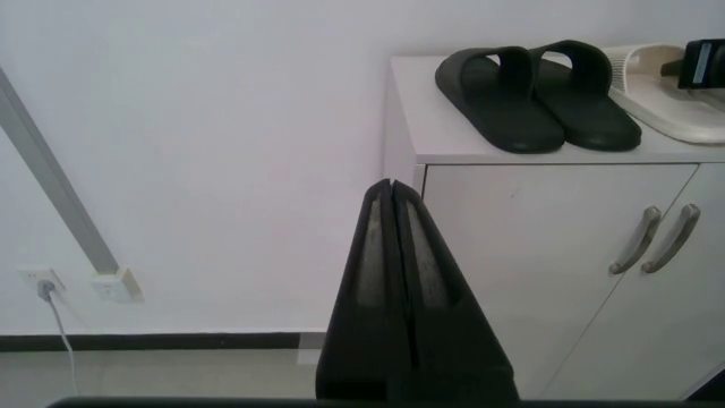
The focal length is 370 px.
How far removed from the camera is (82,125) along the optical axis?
0.459 metres

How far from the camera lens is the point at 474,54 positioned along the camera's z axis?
0.288 meters

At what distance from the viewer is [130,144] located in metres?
0.477

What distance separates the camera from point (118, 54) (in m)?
0.411

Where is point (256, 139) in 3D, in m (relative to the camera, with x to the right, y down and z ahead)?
(-0.135, -0.088, 0.480)

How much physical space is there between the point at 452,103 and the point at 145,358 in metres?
0.778

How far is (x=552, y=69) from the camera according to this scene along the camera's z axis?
334 millimetres

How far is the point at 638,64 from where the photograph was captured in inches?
12.86

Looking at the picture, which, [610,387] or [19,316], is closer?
[610,387]

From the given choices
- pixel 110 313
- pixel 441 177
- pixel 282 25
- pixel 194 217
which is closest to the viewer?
pixel 441 177

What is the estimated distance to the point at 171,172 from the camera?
50.5 centimetres

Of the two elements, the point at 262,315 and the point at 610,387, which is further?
the point at 262,315

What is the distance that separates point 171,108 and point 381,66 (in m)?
0.259

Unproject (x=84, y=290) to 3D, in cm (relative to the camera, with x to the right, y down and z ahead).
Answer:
(-48.6, 14.6, 64.4)

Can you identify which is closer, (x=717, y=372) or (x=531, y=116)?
(x=531, y=116)

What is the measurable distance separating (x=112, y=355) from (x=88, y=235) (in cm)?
33.2

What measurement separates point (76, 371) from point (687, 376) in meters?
1.014

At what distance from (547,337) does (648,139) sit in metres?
0.226

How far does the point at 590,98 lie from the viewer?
0.289 metres

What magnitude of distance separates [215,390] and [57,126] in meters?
0.529

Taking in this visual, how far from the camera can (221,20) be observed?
15.59 inches

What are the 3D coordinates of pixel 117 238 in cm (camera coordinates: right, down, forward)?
(-38.0, 4.8, 57.3)

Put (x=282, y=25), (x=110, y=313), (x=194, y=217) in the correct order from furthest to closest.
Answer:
(x=110, y=313), (x=194, y=217), (x=282, y=25)
